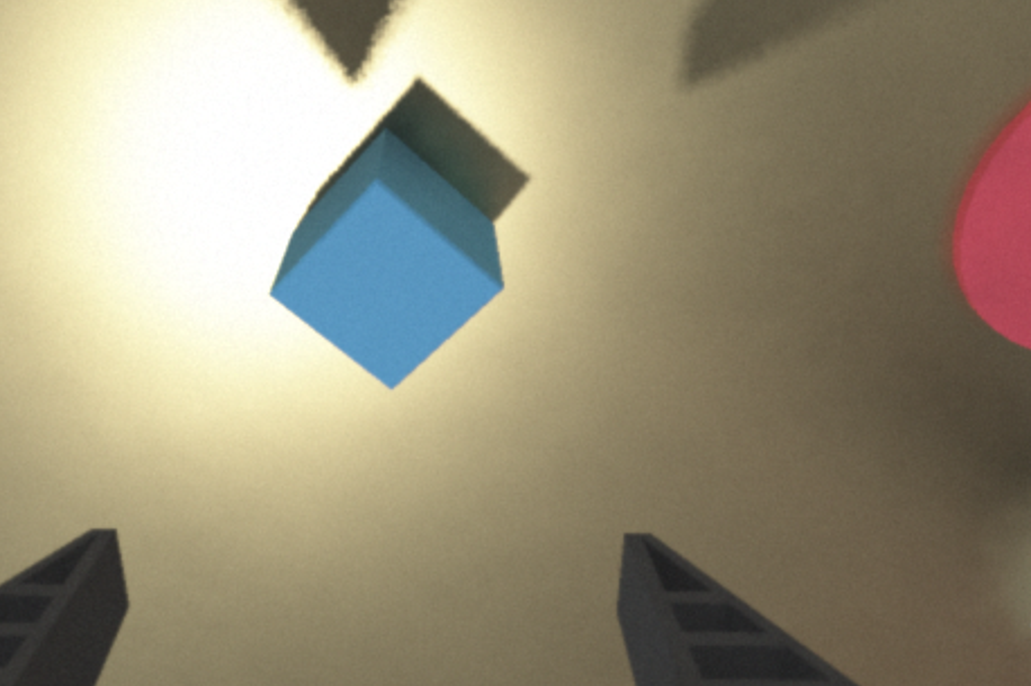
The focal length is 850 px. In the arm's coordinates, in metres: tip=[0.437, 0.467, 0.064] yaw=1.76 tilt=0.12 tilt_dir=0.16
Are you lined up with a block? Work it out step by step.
Block: pixel (390, 262)
Where the gripper would land: (394, 292)
Offset right in the picture ~ 0.000 m
Offset up in the picture ~ 0.008 m
Picture right, in the arm's axes = (cos(yaw), sin(yaw)) = (cos(1.76), sin(1.76)) = (-0.188, 0.982)
Picture up, in the arm's axes = (-sin(yaw), cos(yaw)) = (-0.982, -0.188)
Move = offset right * picture right + offset up * picture up = 0.000 * (-0.188, 0.982) + 0.008 * (-0.982, -0.188) = (-0.008, -0.002) m
Goal = tip + move = (0.437, 0.467) + (-0.008, -0.002) = (0.429, 0.465) m
Length of the move = sqrt((-0.008)**2 + (-0.002)**2) = 0.008 m
Lined up (within 0.02 m)? 0.008 < 0.02, so yes
